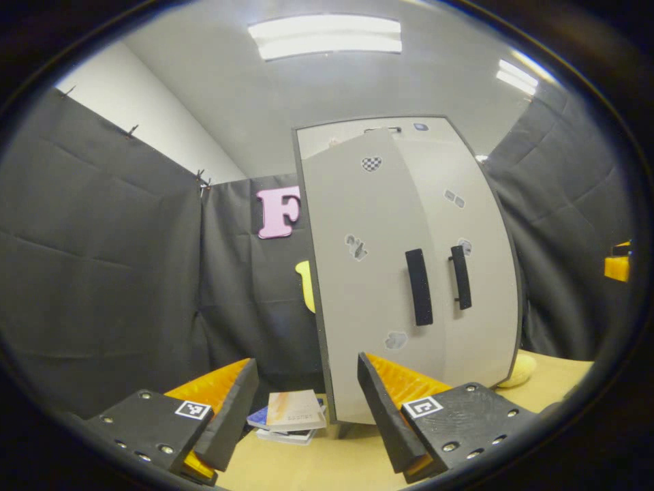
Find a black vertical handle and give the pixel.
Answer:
(418, 287)

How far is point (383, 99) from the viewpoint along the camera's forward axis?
1666 mm

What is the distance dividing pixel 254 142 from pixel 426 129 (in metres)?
2.436

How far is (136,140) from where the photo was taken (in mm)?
653

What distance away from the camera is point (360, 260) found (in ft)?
1.580

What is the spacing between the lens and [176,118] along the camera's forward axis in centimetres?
133.7

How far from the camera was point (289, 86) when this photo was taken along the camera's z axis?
154.9 cm

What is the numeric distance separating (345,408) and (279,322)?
0.613 m

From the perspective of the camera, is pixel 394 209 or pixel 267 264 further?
pixel 267 264

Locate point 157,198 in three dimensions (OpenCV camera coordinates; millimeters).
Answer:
(-819, -268, 802)

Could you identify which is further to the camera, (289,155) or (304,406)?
(289,155)

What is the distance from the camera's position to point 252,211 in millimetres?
1172

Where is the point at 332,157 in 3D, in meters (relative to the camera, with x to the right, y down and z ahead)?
(0.021, -0.275, 0.556)

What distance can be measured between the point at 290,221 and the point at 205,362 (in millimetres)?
956

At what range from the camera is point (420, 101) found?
162.7cm

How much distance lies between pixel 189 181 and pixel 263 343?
1.134 metres

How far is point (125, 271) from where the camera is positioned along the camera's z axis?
21.95 inches
